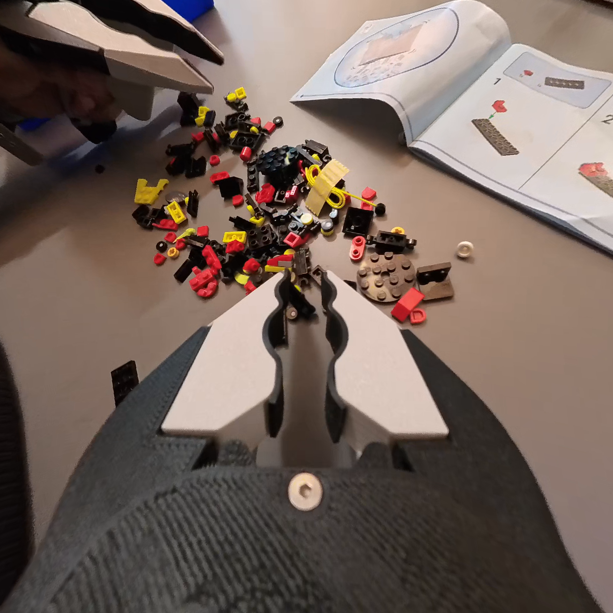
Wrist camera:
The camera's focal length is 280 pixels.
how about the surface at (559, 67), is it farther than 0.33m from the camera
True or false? False.
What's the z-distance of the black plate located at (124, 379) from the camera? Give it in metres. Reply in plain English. The camera sees the black plate located at (124, 379) at a depth of 0.181m.
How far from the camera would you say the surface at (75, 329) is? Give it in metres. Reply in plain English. Along the camera's viewing axis, the surface at (75, 329) is 0.209m out.
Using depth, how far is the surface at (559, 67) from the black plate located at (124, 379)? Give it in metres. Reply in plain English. The black plate located at (124, 379) lies at a distance from the surface at (559, 67) of about 0.338m.
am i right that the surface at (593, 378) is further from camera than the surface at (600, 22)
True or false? False.
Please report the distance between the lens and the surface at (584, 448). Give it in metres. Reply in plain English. The surface at (584, 448) appears at a camera distance of 0.116m.
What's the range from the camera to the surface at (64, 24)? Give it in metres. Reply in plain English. The surface at (64, 24) is at a depth of 0.164m.
